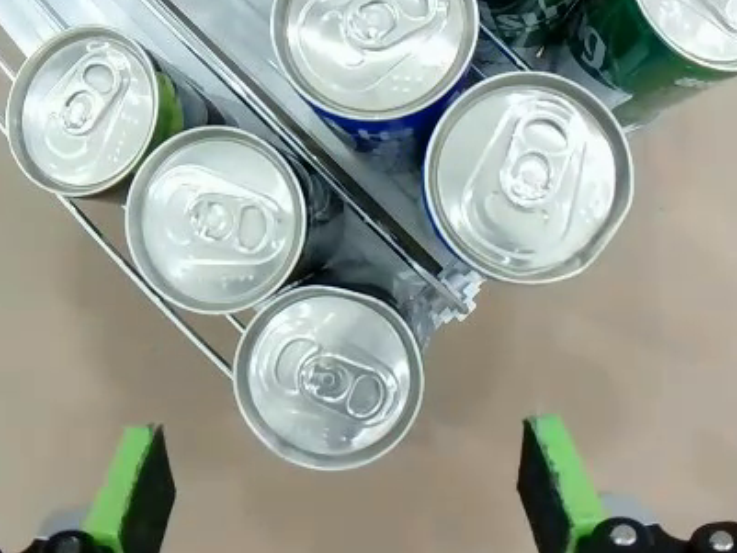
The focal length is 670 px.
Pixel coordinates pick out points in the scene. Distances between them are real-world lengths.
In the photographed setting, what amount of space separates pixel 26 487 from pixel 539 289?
0.291 metres

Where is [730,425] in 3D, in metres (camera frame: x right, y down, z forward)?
(0.184, 0.078, 0.298)

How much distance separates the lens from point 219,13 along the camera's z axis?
11.42 inches

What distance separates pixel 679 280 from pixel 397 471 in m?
0.163

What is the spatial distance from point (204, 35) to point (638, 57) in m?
0.204

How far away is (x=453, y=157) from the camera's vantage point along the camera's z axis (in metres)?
0.155

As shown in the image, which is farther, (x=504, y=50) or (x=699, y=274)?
(x=699, y=274)

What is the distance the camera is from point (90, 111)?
7.03 inches

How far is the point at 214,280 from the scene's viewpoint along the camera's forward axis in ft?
0.589

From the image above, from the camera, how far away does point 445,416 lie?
1.001 feet

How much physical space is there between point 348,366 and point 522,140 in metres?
0.075

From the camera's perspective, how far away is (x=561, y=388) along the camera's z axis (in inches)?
11.84

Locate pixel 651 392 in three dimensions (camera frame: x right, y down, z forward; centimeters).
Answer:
(13.7, 5.8, 29.9)

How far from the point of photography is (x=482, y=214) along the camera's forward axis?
0.510 feet

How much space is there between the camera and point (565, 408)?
302 mm

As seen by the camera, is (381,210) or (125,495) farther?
(381,210)

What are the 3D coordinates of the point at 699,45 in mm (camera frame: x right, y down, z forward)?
(87, -59, 150)

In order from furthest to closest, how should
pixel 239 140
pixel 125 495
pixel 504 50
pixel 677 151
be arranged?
pixel 677 151, pixel 504 50, pixel 239 140, pixel 125 495

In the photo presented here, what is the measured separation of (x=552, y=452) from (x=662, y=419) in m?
0.206

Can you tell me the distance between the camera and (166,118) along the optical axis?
18.7 cm

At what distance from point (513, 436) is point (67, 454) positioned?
0.752ft

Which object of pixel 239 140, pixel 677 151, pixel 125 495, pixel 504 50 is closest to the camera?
pixel 125 495

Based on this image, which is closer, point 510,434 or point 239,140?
point 239,140
